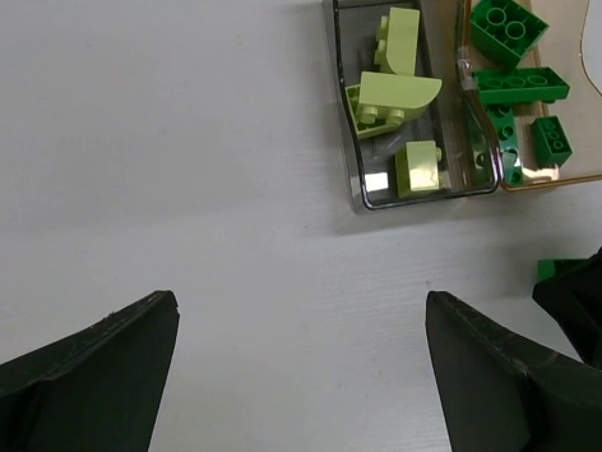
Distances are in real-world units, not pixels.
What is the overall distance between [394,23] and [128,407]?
28.6 cm

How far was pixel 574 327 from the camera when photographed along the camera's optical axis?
295 mm

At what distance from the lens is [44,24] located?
1.134ft

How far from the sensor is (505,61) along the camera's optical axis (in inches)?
13.29

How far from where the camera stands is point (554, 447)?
0.066 meters

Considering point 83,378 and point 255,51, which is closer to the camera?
point 83,378

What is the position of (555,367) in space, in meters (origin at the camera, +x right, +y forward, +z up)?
(0.044, 0.084, -0.025)

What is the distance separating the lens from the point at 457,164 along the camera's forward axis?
13.58 inches

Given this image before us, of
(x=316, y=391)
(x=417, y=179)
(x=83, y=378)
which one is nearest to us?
(x=83, y=378)

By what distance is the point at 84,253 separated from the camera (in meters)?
0.334

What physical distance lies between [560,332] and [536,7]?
0.768 feet

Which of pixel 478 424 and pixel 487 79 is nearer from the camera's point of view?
pixel 478 424

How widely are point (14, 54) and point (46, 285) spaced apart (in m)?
0.156

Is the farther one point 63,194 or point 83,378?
point 63,194

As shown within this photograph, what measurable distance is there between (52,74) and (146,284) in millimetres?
154

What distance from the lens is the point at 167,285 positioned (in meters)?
0.335

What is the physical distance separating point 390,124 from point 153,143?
0.521ft

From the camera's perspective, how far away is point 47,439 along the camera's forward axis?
0.081 m

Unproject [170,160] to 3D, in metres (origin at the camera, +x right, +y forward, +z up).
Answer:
(-0.088, 0.341, 0.044)

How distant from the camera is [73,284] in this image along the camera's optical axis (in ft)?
1.090

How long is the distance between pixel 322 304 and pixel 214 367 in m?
0.083

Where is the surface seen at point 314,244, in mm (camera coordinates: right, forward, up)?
(9, 341, -13)

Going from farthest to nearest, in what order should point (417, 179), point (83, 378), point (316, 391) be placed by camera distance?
point (316, 391), point (417, 179), point (83, 378)
